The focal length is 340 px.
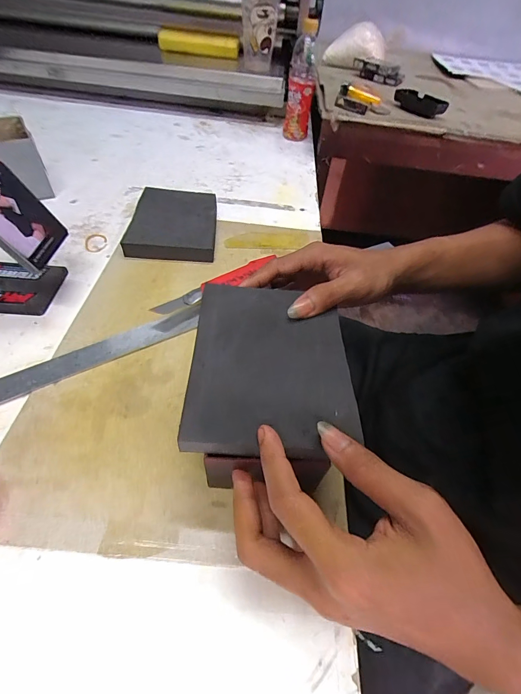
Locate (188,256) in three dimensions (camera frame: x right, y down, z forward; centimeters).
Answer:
(-9.5, -11.9, 44.6)

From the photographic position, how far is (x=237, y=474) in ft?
0.734

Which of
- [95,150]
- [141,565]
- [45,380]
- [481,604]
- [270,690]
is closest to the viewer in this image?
[481,604]

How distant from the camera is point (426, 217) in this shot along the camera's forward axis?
1257 mm

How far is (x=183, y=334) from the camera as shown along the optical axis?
1.187 feet

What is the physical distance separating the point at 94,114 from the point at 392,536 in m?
1.094

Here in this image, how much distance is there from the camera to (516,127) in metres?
0.709

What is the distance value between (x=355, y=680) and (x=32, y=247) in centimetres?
43.3

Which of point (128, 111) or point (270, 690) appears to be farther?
point (128, 111)

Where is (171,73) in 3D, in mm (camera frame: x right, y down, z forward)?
(-215, -659, 810)

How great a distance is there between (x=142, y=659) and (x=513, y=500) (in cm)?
32.4

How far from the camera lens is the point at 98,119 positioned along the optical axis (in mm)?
832

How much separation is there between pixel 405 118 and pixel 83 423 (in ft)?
2.515

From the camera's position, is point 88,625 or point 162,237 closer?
point 88,625

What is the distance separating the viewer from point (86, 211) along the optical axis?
0.526m

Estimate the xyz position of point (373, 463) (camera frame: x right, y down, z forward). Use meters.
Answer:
(0.062, 0.064, 0.185)

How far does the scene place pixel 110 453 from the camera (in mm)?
275

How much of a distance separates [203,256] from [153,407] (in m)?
0.223

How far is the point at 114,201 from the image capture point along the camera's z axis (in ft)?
1.815

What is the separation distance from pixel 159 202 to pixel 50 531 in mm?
441

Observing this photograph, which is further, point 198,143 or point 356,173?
point 356,173

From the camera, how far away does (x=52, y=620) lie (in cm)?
21.3

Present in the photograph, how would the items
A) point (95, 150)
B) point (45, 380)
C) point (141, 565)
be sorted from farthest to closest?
point (95, 150) > point (45, 380) > point (141, 565)
